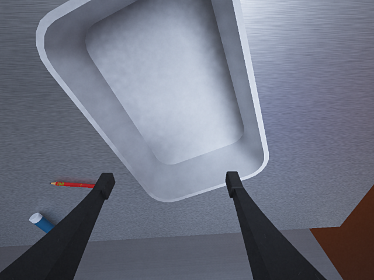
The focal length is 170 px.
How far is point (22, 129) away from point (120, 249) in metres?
0.465

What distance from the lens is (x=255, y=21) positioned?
21.2 centimetres

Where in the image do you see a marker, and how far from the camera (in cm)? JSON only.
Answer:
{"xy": [41, 222], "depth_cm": 37.2}

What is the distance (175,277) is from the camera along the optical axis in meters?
0.493

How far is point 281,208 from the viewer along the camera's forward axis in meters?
0.418

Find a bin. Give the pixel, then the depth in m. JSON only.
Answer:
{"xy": [162, 88], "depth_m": 0.245}

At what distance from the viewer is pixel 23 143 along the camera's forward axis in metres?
0.283

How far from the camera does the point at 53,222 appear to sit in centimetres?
39.7

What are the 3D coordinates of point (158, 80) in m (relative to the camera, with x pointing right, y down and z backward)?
(-0.040, -0.082, -0.239)

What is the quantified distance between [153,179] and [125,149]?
0.073 m

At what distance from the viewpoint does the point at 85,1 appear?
0.130 meters

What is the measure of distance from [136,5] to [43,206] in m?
0.416

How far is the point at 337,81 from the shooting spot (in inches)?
10.13

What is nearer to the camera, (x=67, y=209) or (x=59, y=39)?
(x=59, y=39)

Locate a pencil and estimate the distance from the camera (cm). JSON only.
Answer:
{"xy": [73, 184], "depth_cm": 33.0}

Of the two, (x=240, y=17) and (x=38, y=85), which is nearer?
(x=240, y=17)

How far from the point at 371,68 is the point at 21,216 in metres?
0.692

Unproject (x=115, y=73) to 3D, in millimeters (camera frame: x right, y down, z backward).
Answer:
(-95, -88, -232)

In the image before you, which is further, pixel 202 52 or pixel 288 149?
pixel 288 149

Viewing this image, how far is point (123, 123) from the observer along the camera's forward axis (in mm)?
242
